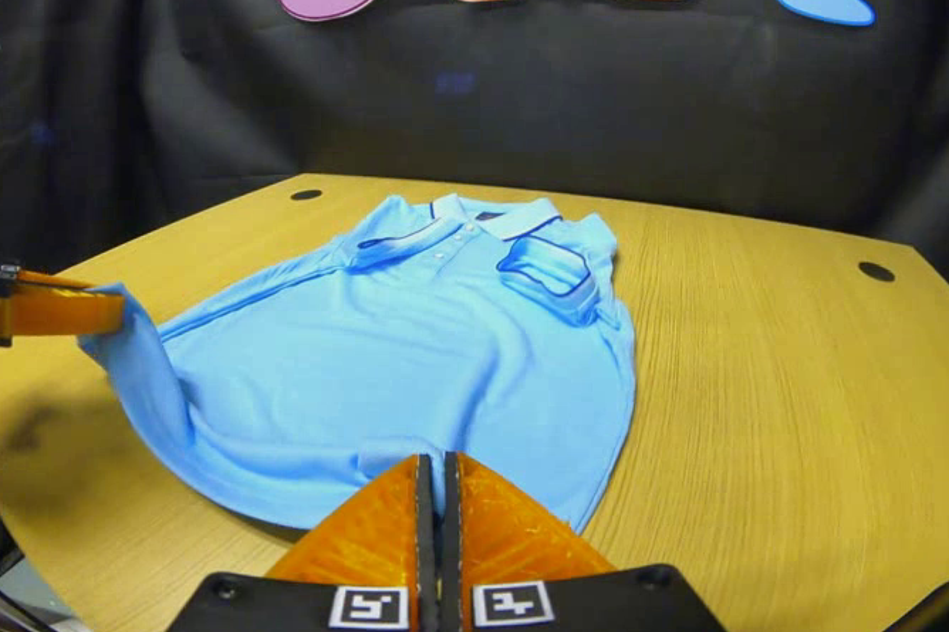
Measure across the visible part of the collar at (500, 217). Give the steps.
True size ≈ 15.9 cm
Endpoints: (432, 214), (552, 220)
Apparent size = √((552 − 432)² + (220 − 214)²) = 120 px
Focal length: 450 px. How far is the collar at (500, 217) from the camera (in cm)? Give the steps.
Depth = focal length × true size ÷ apparent size = 450 × 15.9 ÷ 120 = 59.6 cm
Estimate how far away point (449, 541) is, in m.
0.09
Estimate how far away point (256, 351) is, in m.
0.33
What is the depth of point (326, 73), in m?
0.75
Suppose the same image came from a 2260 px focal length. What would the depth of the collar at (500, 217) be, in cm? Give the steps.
Depth = focal length × true size ÷ apparent size = 2260 × 15.9 ÷ 120 = 299.4 cm
